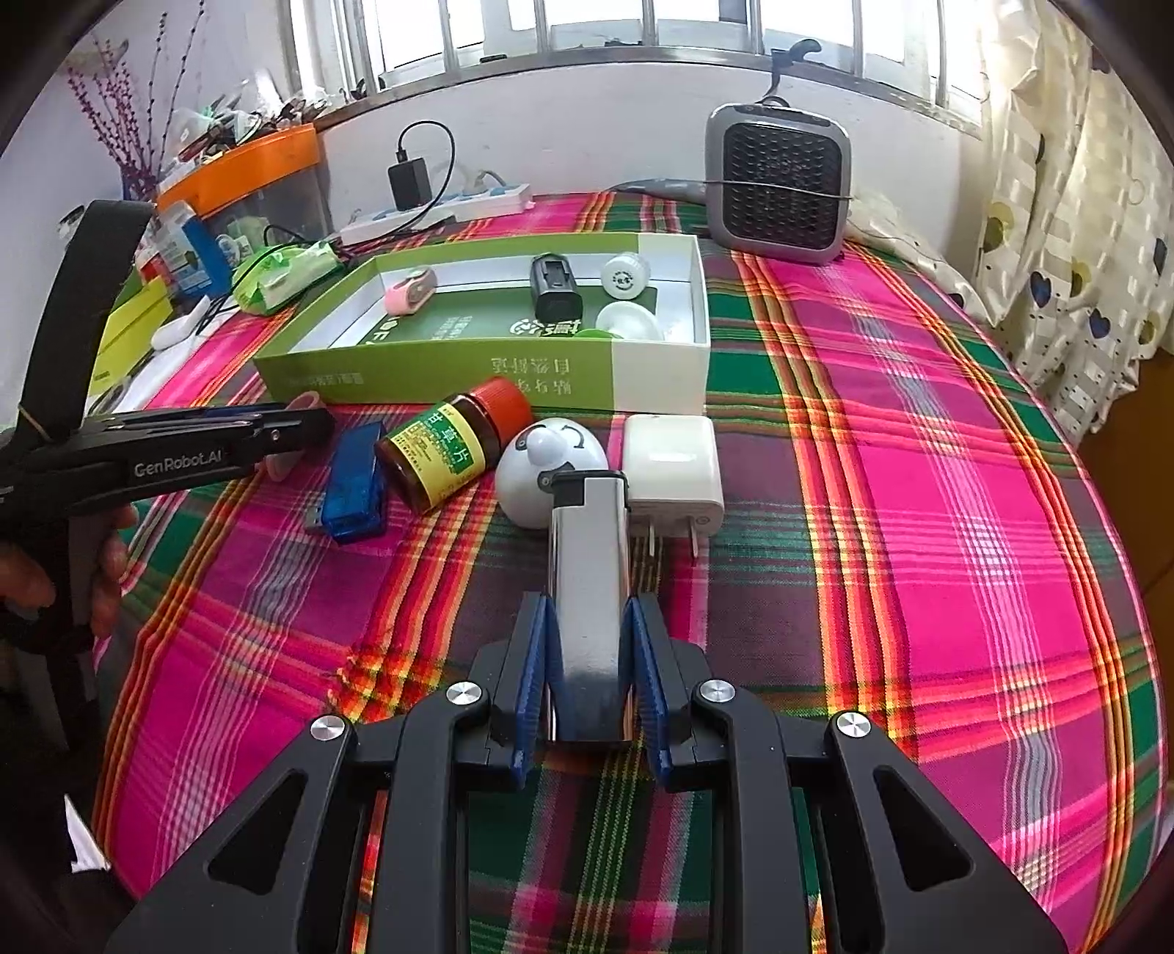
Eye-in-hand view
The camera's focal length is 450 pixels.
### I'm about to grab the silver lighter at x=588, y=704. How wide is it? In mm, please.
18

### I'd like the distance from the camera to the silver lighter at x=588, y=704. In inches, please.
4.0

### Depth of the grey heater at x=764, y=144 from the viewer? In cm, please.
23.9

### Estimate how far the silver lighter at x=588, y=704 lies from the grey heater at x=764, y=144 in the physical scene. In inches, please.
14.2

